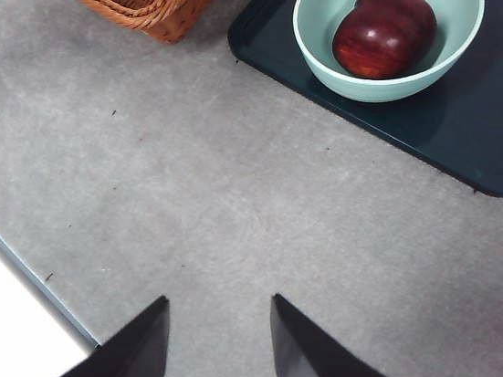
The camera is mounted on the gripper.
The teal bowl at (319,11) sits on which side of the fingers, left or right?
Right.
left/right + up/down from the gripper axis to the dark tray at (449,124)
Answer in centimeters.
Right 16.6 centimeters, then up 2.2 centimeters.
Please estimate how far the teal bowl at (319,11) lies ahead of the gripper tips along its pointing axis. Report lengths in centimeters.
About 24.5 centimeters.
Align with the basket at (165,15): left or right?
Left.
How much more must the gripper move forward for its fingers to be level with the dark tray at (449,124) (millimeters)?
About 196 millimeters.
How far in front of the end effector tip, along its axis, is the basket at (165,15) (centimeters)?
About 25.7 centimeters.
